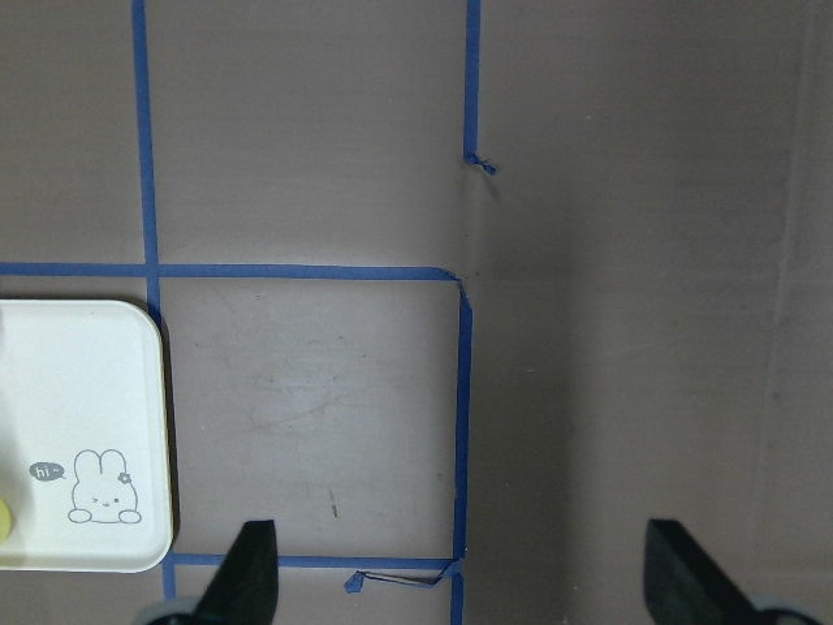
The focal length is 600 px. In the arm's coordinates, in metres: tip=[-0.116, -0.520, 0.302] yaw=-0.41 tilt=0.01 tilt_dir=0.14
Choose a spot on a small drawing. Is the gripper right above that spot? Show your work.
Small drawing: pixel (106, 498)
Spot straight below the gripper: (436, 345)
Error right in the image ≈ -0.269 m
Error up in the image ≈ -0.121 m
Image right, in the arm's axes = (cos(yaw), sin(yaw)) = (cos(-0.41), sin(-0.41)) = (0.917, -0.399)
Image up, in the arm's axes = (-sin(yaw), cos(yaw)) = (0.399, 0.917)
Move = error right × image right + error up × image up = -0.269 × (0.917, -0.399) + (-0.121) × (0.399, 0.917) = (-0.295, -0.004) m
Target = tip + move = (-0.116, -0.520) + (-0.295, -0.004) = (-0.411, -0.524) m
Distance to move = √((-0.295)² + (-0.004)²) = 0.295 m
Lined up (within 0.02 m)? 0.295 ≥ 0.02, so no
